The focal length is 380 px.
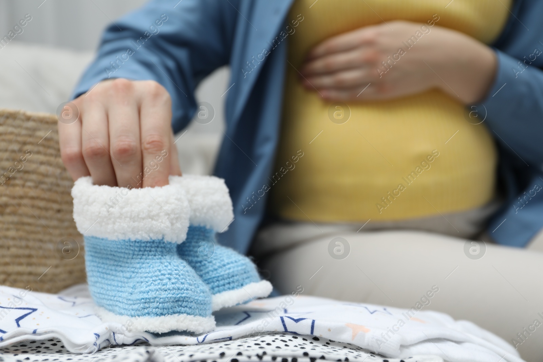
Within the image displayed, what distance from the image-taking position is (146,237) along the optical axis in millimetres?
327

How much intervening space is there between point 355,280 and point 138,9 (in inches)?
22.7

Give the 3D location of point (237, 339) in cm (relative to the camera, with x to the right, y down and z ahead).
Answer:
(-3, 13, 31)

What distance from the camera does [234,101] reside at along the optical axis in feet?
2.17

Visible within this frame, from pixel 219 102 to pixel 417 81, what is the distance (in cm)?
95

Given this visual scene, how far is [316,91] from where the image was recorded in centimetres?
65

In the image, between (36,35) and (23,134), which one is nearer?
(23,134)

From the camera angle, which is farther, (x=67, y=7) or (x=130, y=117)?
(x=67, y=7)

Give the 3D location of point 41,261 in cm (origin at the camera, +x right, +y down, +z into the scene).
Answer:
(-29, 10, 48)

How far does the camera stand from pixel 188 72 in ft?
2.12

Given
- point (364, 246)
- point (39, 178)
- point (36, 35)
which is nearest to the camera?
point (39, 178)

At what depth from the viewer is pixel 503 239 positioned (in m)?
0.66

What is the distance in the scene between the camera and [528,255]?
1.72 feet

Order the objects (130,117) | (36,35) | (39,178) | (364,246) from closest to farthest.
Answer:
(130,117) < (39,178) < (364,246) < (36,35)

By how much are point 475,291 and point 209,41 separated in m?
0.57

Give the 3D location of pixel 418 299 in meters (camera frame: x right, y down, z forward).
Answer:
(0.20, 0.16, 0.51)

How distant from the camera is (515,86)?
0.64m

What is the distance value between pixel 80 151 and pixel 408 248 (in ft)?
1.47

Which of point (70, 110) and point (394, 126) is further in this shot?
point (394, 126)

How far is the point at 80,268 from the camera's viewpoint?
1.71ft

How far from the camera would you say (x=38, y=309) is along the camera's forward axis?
0.33 meters

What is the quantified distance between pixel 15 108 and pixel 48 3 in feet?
1.93

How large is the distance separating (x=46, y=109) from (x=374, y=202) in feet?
2.29
